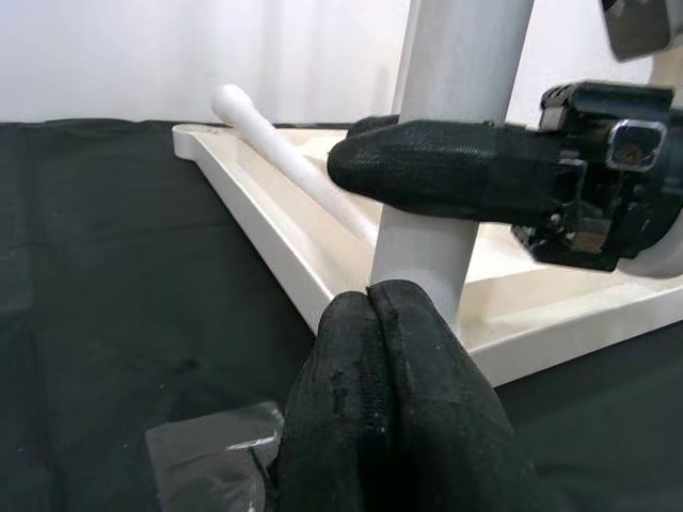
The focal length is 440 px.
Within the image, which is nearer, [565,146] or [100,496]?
[565,146]

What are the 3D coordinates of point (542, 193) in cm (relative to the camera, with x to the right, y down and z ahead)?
(5.5, -1.7, 12.0)

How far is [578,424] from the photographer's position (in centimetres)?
23.1

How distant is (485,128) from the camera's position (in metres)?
0.122

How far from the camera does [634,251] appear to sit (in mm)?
137

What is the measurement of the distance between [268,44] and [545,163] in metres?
0.748

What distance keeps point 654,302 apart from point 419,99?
24.2 cm

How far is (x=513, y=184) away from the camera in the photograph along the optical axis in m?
0.119

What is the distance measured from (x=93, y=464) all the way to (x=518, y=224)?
0.191m

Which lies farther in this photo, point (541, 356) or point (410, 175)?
point (541, 356)

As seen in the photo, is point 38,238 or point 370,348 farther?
point 38,238

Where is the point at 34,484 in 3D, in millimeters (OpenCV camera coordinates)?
(-123, 92, 171)

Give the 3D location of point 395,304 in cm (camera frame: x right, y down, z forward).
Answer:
(0.9, 0.9, 7.9)

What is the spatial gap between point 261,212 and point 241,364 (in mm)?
110

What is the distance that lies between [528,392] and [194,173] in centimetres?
41.5

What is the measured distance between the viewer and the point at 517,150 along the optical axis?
11.8cm

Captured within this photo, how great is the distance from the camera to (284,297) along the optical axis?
295mm

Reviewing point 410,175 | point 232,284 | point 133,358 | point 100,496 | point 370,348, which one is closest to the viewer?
point 370,348

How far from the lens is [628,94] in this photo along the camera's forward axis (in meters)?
0.123

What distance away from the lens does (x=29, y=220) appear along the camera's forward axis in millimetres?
369

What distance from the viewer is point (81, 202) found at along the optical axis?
1.340 ft

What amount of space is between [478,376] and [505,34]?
4.18 inches

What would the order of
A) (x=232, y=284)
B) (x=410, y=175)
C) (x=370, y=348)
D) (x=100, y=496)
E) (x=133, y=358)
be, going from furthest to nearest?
(x=232, y=284) → (x=133, y=358) → (x=100, y=496) → (x=410, y=175) → (x=370, y=348)
